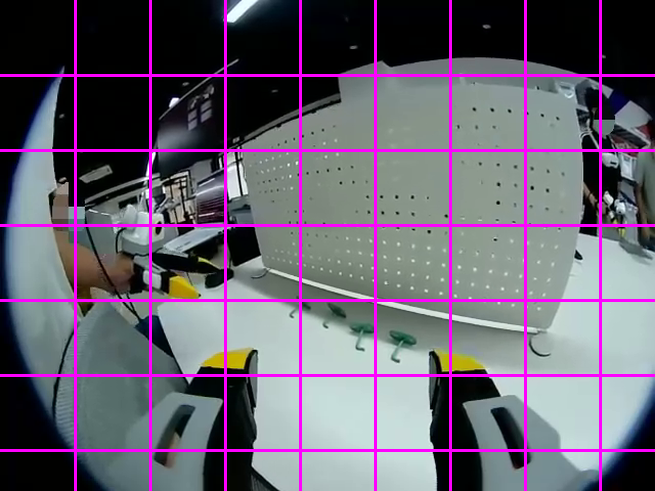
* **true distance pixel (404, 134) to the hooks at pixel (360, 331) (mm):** 317
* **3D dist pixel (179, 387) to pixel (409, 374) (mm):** 353
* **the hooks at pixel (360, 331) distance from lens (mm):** 338
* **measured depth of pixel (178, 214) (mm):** 3750
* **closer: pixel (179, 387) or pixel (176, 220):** pixel (179, 387)
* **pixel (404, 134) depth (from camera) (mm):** 275
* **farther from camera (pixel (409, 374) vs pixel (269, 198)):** pixel (269, 198)
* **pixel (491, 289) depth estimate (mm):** 273
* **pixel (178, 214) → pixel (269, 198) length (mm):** 4741
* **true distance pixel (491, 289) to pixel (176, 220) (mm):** 5230
